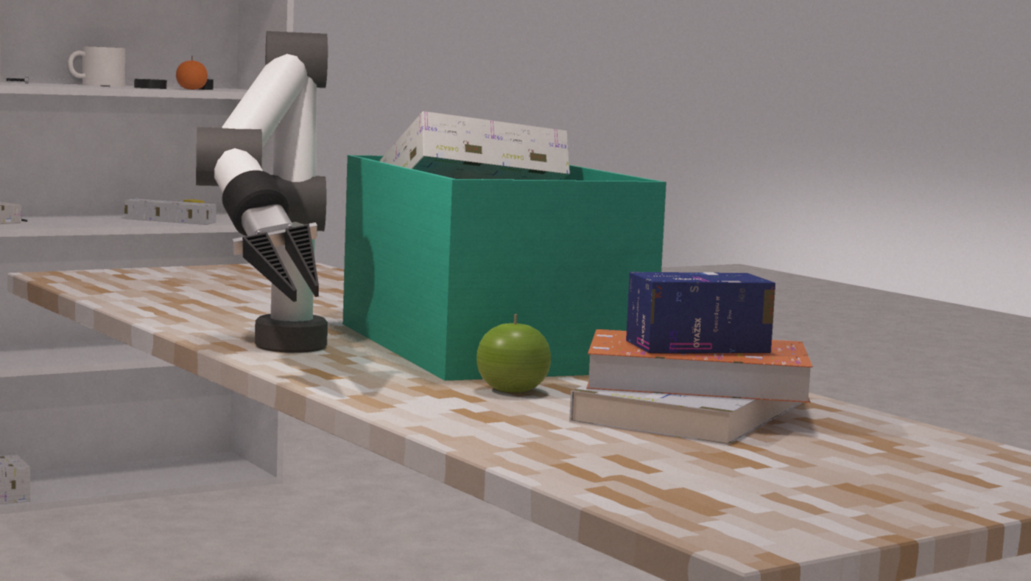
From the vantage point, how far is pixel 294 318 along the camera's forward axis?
6.302ft

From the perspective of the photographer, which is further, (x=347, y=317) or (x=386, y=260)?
(x=347, y=317)

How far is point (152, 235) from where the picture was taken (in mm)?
3724

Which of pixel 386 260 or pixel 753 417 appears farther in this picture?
pixel 386 260

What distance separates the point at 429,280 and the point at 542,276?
126 millimetres

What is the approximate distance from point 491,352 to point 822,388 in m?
3.515

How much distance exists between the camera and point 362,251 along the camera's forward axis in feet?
6.713

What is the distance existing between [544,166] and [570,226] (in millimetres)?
211

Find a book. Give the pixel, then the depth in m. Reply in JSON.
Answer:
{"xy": [700, 371], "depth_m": 1.603}

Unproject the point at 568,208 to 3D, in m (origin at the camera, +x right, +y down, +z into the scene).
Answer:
(0.058, -0.091, 1.812)

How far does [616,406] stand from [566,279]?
0.270 meters

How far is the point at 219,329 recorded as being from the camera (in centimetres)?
204.7

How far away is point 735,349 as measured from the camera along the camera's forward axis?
5.396ft

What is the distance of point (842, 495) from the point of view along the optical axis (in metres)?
1.372

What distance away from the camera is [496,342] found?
1707 millimetres

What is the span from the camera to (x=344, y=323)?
2123mm

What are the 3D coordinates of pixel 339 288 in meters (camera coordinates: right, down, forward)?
(-0.264, -0.003, 2.451)
